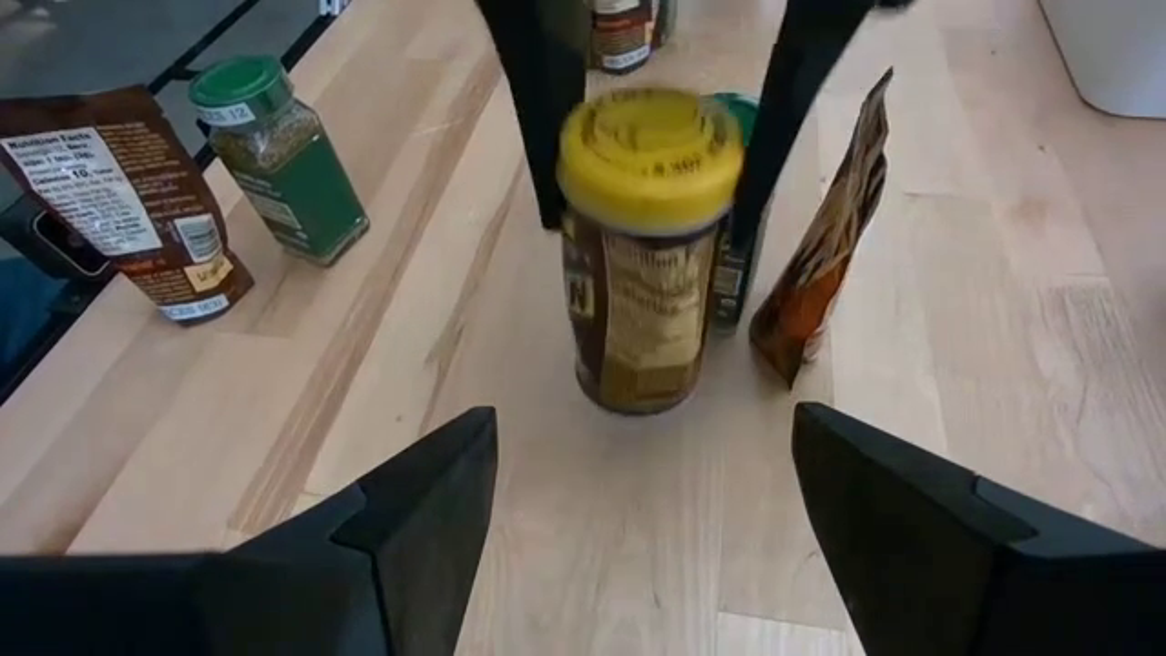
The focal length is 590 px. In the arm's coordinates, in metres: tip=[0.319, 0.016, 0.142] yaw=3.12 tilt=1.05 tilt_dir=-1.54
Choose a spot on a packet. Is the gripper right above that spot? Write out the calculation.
Packet: at (95, 155)
Going straight down, the gripper lands at: (647, 624)
Offset right in the image ≈ -0.242 m
Offset up in the image ≈ 0.176 m
Image right, in the arm's axes = (cos(yaw), sin(yaw)) = (cos(3.12), sin(3.12)) = (-1.000, 0.022)
Image up, in the arm's axes = (-sin(yaw), cos(yaw)) = (-0.022, -1.000)
Move = offset right * image right + offset up * image up = -0.242 * (-1.000, 0.022) + 0.176 * (-0.022, -1.000) = (0.238, -0.181) m
New position = tip + move = (0.319, 0.016) + (0.238, -0.181) = (0.557, -0.165) m
Distance to move = sqrt(0.238^2 + (-0.181)^2) = 0.299 m
Lined up (within 0.02 m)? 0.299 >= 0.02, so no
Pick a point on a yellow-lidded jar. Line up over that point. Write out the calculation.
Yellow-lidded jar: at (653, 152)
Going straight down, the gripper lands at: (647, 624)
Offset right in the image ≈ 0.006 m
Offset up in the image ≈ 0.072 m
Image right, in the arm's axes = (cos(yaw), sin(yaw)) = (cos(3.12), sin(3.12)) = (-1.000, 0.022)
Image up, in the arm's axes = (-sin(yaw), cos(yaw)) = (-0.022, -1.000)
Move = offset right * image right + offset up * image up = 0.006 * (-1.000, 0.022) + 0.072 * (-0.022, -1.000) = (-0.008, -0.072) m
New position = tip + move = (0.319, 0.016) + (-0.008, -0.072) = (0.311, -0.056) m
Distance to move = sqrt((-0.008)^2 + (-0.072)^2) = 0.072 m
Lined up already (within 0.02 m)? 0.072 >= 0.02, so no
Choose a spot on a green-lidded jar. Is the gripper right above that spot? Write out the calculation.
Green-lidded jar: at (268, 137)
Going straight down, the gripper lands at: (647, 624)
Offset right in the image ≈ -0.170 m
Offset up in the image ≈ 0.197 m
Image right, in the arm's axes = (cos(yaw), sin(yaw)) = (cos(3.12), sin(3.12)) = (-1.000, 0.022)
Image up, in the arm's axes = (-sin(yaw), cos(yaw)) = (-0.022, -1.000)
Move = offset right * image right + offset up * image up = -0.170 * (-1.000, 0.022) + 0.197 * (-0.022, -1.000) = (0.166, -0.201) m
New position = tip + move = (0.319, 0.016) + (0.166, -0.201) = (0.485, -0.185) m
Distance to move = sqrt(0.166^2 + (-0.201)^2) = 0.261 m
Lined up (within 0.02 m)? 0.261 >= 0.02, so no
